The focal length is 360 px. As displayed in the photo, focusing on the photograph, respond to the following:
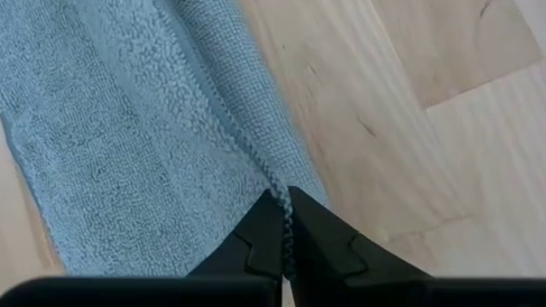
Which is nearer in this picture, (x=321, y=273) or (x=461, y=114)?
(x=321, y=273)

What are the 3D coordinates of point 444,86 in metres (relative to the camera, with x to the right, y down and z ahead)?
(0.071, -0.028, 0.155)

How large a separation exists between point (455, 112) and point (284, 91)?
7.2cm

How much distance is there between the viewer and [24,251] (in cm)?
19.6

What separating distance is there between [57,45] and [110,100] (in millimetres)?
47

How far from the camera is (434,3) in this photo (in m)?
0.156

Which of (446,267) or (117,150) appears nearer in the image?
(446,267)

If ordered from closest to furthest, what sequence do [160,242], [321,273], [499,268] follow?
[321,273] < [499,268] < [160,242]

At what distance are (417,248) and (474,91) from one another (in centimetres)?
6.9

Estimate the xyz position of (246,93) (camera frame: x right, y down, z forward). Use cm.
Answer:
(-1.3, -2.8, 16.5)

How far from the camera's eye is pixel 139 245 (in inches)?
7.16

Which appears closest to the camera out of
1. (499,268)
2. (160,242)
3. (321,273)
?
(321,273)

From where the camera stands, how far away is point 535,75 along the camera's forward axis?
0.149 metres

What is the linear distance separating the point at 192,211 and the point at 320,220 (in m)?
0.107

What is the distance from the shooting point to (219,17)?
0.169 m

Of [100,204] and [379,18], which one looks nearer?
[379,18]

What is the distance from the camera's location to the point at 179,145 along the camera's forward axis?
17.3 centimetres

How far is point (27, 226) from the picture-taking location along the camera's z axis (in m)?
0.196

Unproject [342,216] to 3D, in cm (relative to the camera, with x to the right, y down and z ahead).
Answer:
(3.0, 2.8, 16.4)

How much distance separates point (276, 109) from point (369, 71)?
1.73 inches

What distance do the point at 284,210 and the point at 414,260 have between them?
3.72 inches

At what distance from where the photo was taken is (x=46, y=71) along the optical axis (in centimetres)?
19.1

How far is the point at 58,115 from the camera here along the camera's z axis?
18.9cm
